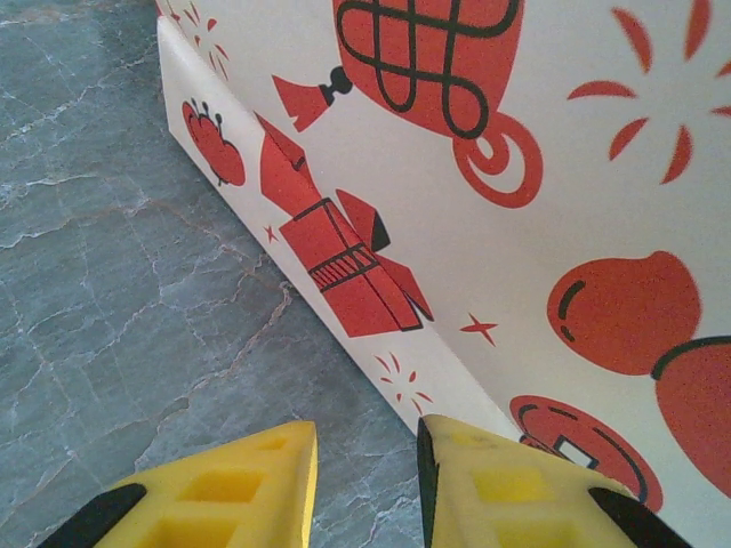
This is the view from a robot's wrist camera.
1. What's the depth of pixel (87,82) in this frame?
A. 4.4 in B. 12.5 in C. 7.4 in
C
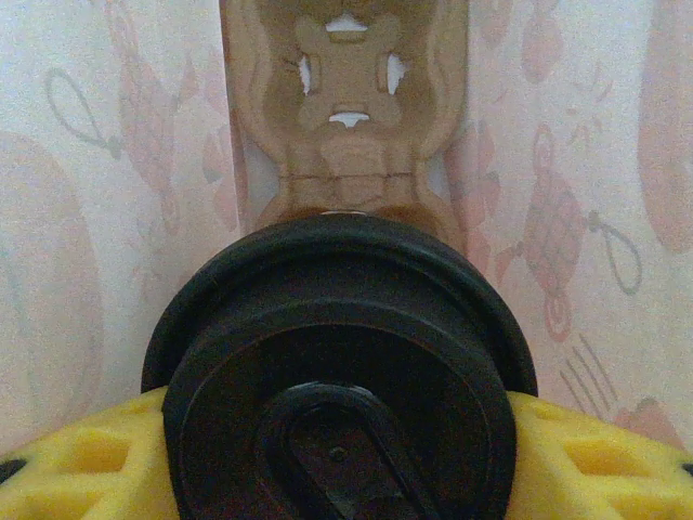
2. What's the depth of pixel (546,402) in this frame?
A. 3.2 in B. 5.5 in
A
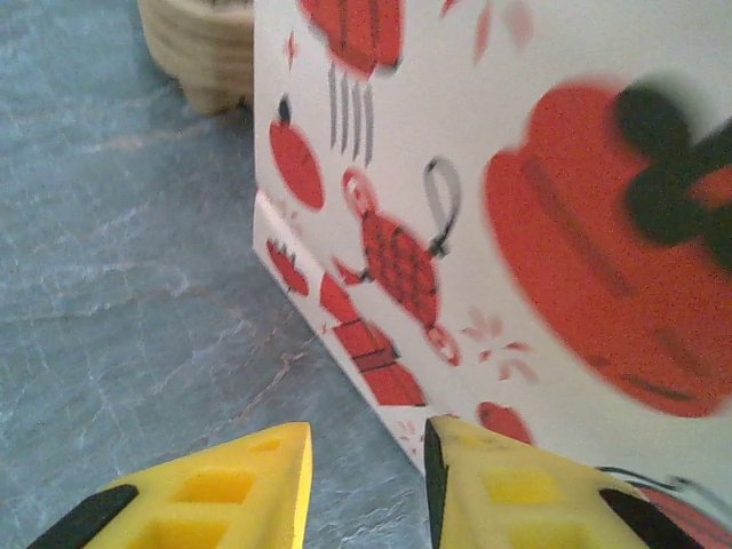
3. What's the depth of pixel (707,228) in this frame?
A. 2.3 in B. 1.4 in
A
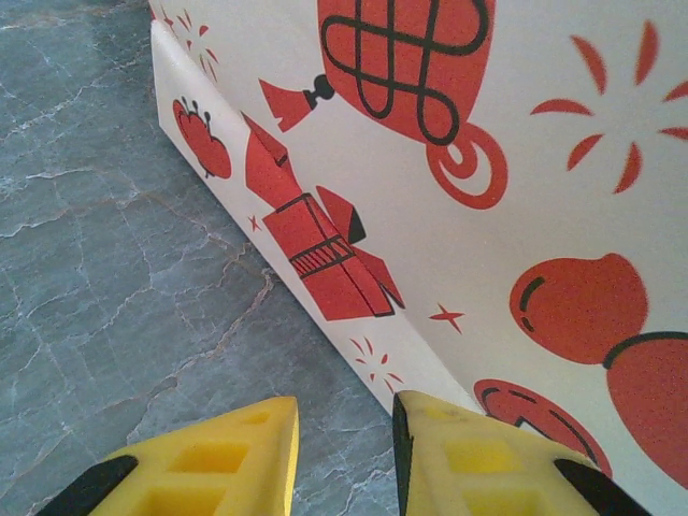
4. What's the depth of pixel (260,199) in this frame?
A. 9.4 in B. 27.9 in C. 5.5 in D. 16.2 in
C
